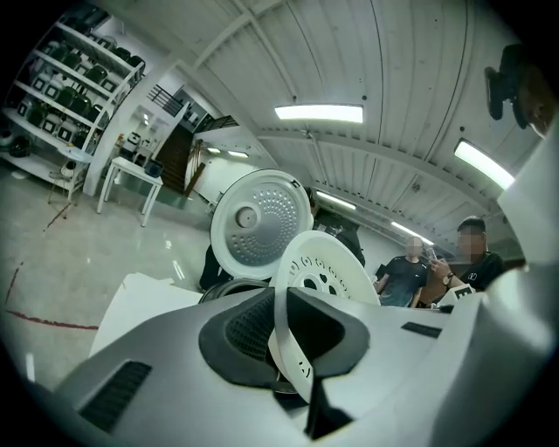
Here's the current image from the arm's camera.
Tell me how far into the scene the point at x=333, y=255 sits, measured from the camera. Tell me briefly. The camera sees the point at x=333, y=255 at a depth of 7.5 inches.
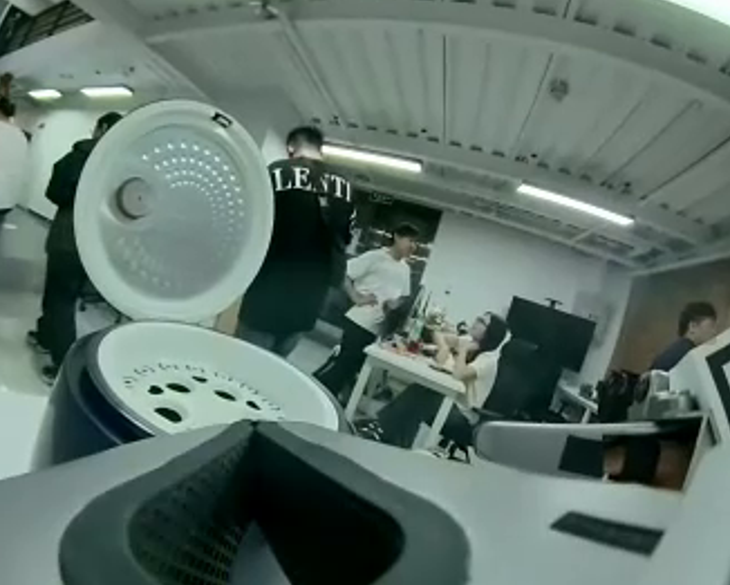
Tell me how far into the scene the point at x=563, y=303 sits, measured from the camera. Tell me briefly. The camera sees the point at x=563, y=303 at a depth of 186.9 inches.
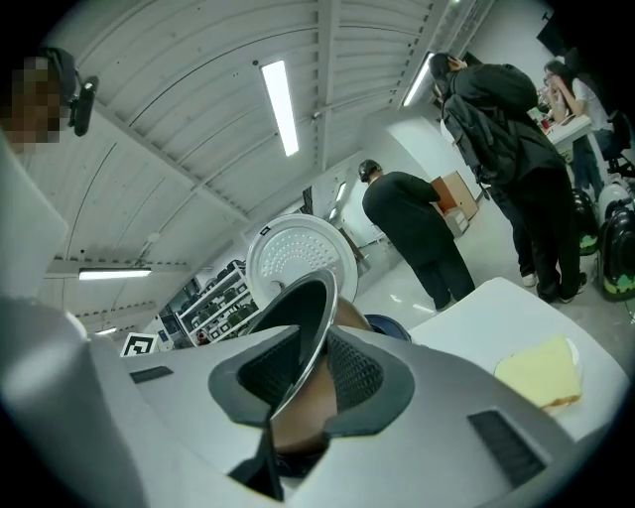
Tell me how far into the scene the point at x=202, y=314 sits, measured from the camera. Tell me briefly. The camera sees the point at x=202, y=314 at a depth of 104.7 inches.
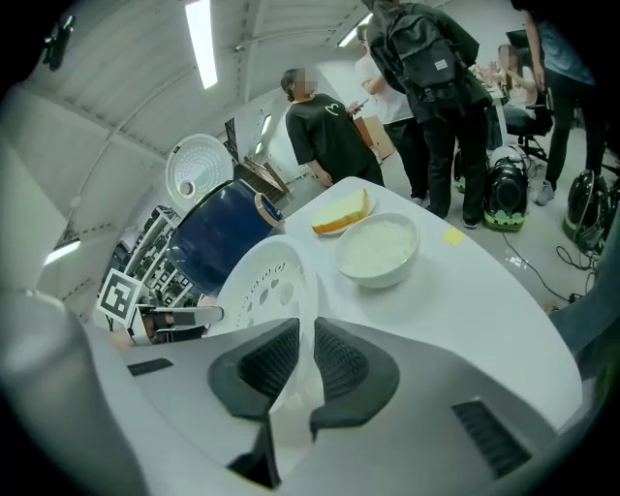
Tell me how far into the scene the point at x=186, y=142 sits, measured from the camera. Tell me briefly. The camera sees the point at x=186, y=142 at a depth of 13.4 inches.
